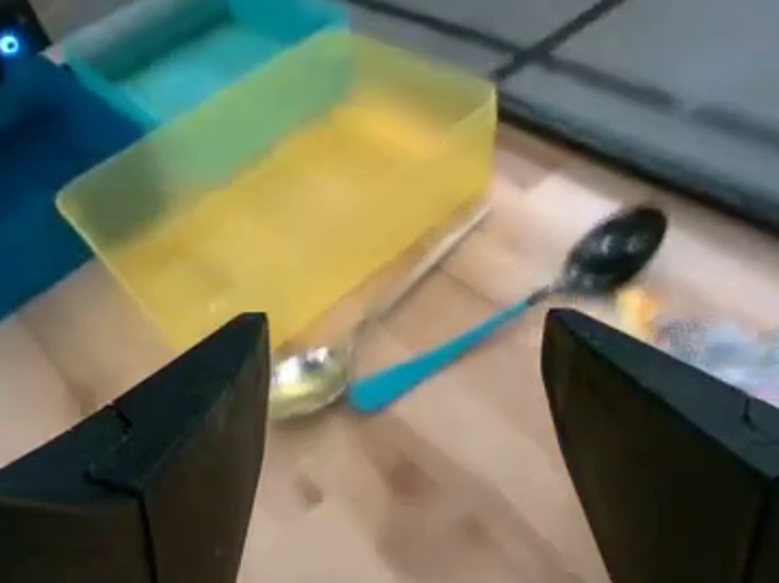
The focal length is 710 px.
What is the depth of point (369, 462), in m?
0.35
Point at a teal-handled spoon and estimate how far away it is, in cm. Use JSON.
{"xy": [615, 248], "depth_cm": 39.4}
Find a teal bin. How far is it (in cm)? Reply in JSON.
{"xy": [181, 42], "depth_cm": 75.0}
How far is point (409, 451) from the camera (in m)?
0.35
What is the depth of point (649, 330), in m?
0.33
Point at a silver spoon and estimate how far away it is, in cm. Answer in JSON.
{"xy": [311, 376], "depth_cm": 37.5}
